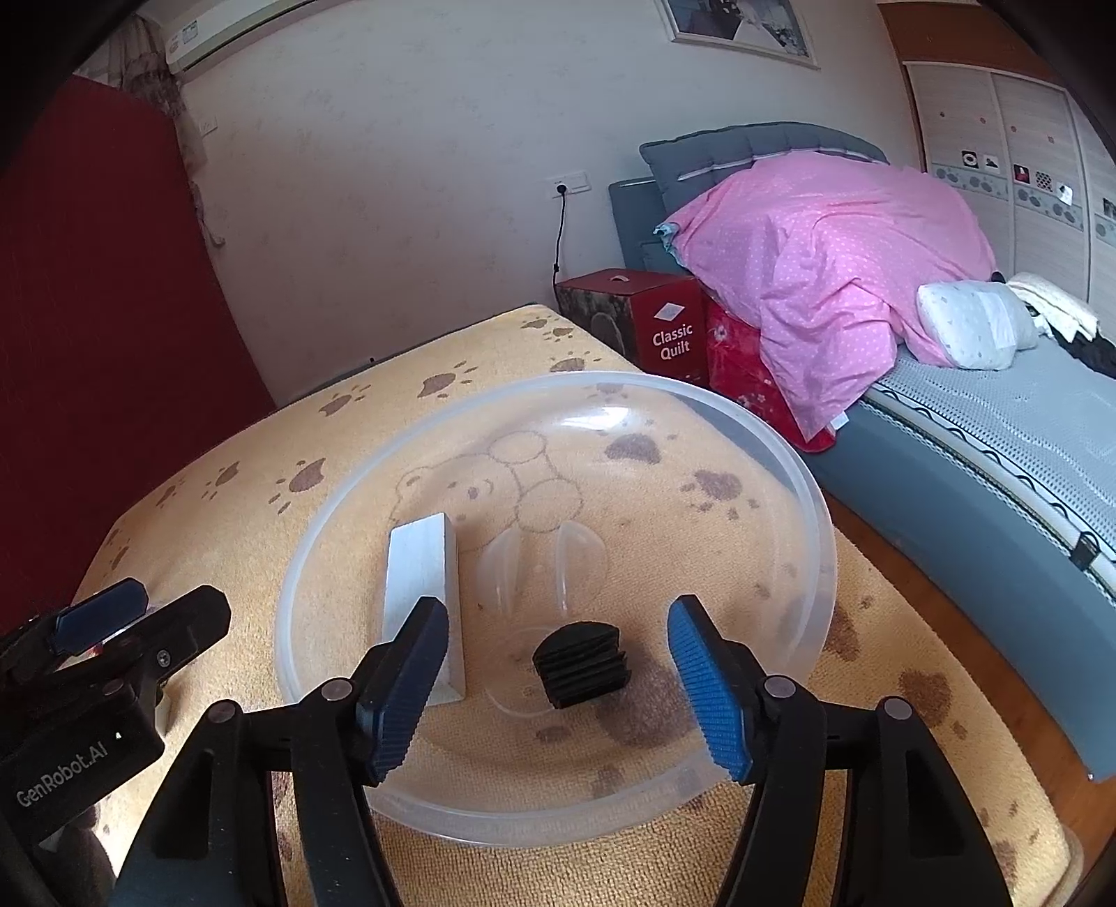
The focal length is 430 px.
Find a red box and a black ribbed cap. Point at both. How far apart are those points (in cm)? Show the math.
Red box: at (648, 321), depth ≈ 120.3 cm
Black ribbed cap: at (582, 663), depth ≈ 12.6 cm
Gap across the image ≈ 61.9 cm
Depth gap = 120.3 - 12.6 = 107.7 cm
Total distance = sqrt(gap across the image^2 + depth gap^2) = sqrt(61.9^2 + 107.7^2) = 124.2 cm
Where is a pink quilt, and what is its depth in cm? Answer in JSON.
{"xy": [822, 266], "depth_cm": 76.7}
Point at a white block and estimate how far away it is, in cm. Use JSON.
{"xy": [419, 580], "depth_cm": 17.1}
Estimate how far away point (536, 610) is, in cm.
16.7
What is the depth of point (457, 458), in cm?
26.5
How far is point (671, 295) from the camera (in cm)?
119.3
